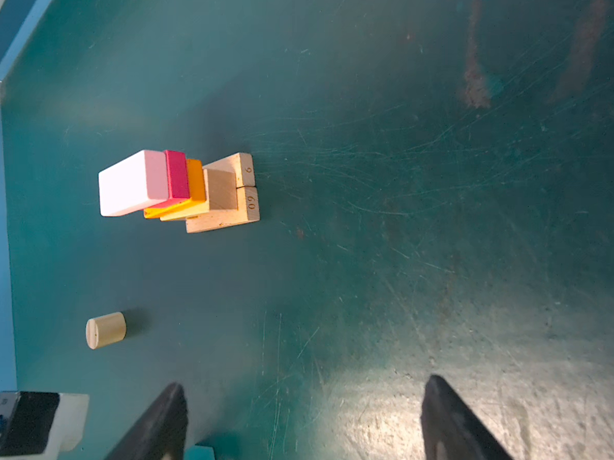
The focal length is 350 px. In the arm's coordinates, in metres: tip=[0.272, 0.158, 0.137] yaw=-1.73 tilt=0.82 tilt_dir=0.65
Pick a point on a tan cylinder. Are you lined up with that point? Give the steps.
Tan cylinder: at (104, 328)
Going straight down, the gripper lands at: (431, 309)
Error right in the image ≈ -0.334 m
Error up in the image ≈ -0.059 m
Image right, in the arm's axes = (cos(yaw), sin(yaw)) = (cos(-1.73), sin(-1.73)) = (-0.159, -0.987)
Image up, in the arm's axes = (-sin(yaw), cos(yaw)) = (0.987, -0.159)
Move = error right × image right + error up × image up = -0.334 × (-0.159, -0.987) + (-0.059) × (0.987, -0.159) = (-0.005, 0.339) m
Target = tip + move = (0.272, 0.158) + (-0.005, 0.339) = (0.267, 0.497) m
Distance to move = √((-0.005)² + 0.339²) = 0.339 m
Lined up (within 0.02 m)? 0.339 ≥ 0.02, so no
